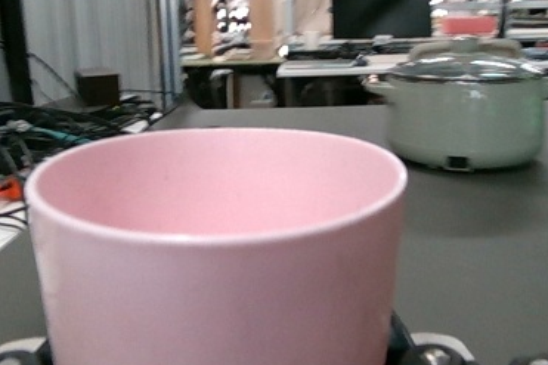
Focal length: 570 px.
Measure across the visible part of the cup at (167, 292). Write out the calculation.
Actual size ≈ 5.8 cm
Edges: (42, 292), (393, 292)
Size in the image = 393 - 42 = 351 px
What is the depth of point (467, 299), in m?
0.475
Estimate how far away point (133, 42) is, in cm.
259.5
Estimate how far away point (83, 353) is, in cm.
8.7
